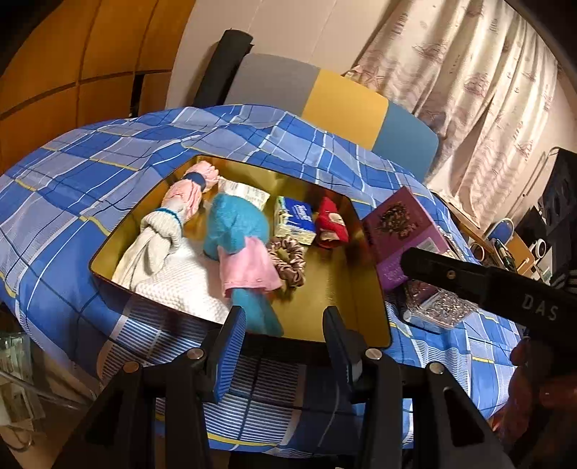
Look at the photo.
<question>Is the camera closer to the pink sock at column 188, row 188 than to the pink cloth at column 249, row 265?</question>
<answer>nope</answer>
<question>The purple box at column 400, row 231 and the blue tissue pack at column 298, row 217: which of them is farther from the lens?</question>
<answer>the blue tissue pack</answer>
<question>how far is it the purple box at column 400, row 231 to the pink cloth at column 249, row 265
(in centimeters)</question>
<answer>around 18.8 centimeters</answer>
